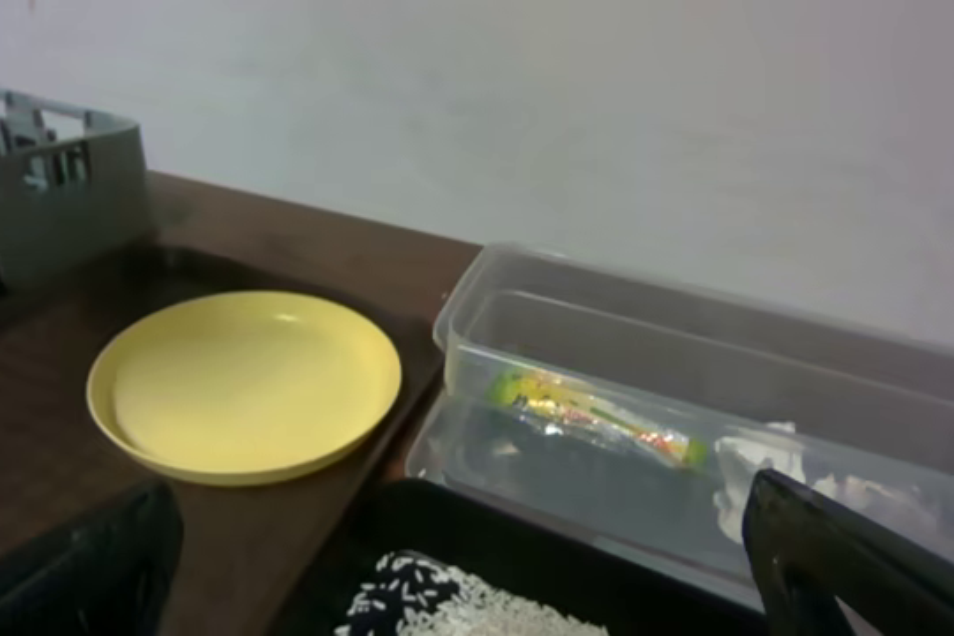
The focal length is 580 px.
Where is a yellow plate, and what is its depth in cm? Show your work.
Position in the image: (246, 382)
Edges: (87, 388), (398, 388)
Apparent size = 398 - 87 = 311 px
Real size ≈ 18.2 cm
Distance = focal length * real size / apparent size = 580 * 18.2 / 311 = 33.9 cm
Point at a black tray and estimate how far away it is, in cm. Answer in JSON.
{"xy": [414, 518], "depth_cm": 28.5}
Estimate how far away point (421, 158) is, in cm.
61.1
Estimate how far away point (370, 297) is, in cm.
50.2
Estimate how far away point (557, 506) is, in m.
0.314
